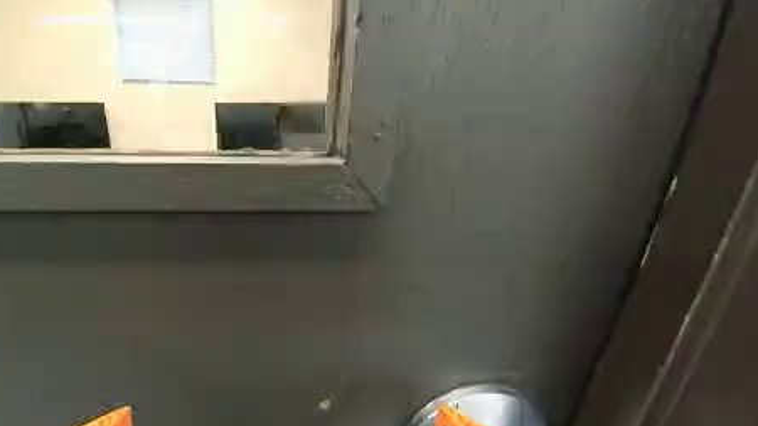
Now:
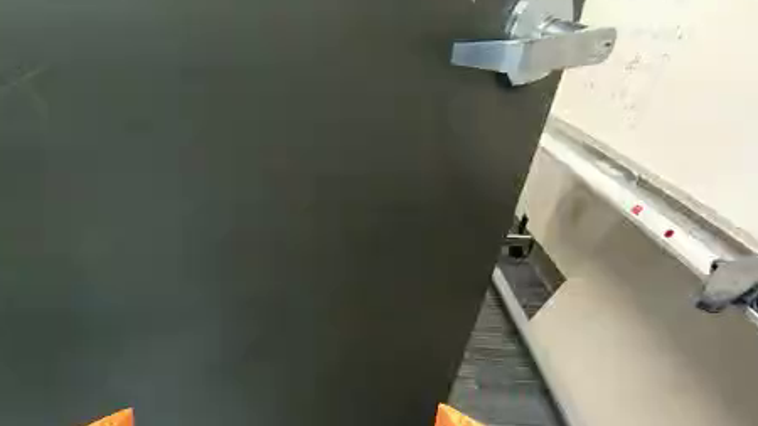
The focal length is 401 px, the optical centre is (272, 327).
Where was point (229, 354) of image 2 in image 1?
out of view
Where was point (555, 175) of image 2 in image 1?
hidden
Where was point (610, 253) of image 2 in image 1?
hidden
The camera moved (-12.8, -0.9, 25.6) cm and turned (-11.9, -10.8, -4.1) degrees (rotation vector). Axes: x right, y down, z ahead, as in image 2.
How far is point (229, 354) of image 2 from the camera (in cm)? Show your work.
Same point in image 1: out of view, so can't triangulate
Depth by eye ~ 43.4 cm
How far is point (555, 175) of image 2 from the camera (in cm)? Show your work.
Same point in image 1: hidden, so can't triangulate
Depth by eye ~ 177.8 cm
